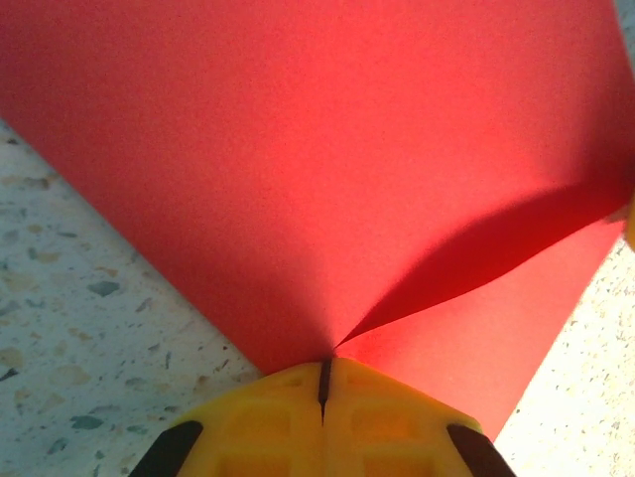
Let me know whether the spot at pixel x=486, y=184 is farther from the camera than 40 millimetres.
yep
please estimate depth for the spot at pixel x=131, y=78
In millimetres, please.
Roughly 56 millimetres from the viewpoint.
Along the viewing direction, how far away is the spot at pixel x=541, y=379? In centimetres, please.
Roughly 14.1 centimetres from the viewpoint.
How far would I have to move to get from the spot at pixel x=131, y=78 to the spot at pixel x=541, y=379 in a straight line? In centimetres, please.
About 15.8 centimetres apart.
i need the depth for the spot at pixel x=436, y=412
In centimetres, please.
Looks like 6.5 centimetres.
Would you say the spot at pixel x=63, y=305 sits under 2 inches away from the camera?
nope
